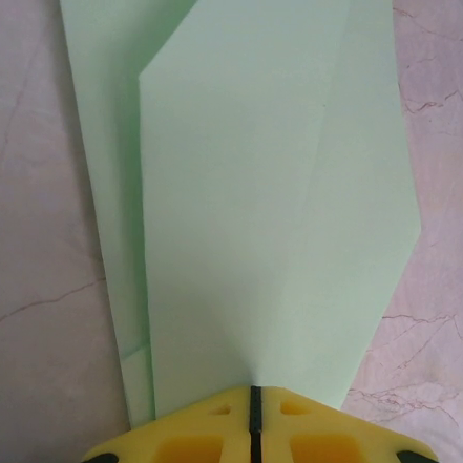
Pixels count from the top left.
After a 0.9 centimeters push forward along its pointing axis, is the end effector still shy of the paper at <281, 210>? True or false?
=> true
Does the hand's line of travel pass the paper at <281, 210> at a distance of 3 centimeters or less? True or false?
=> false
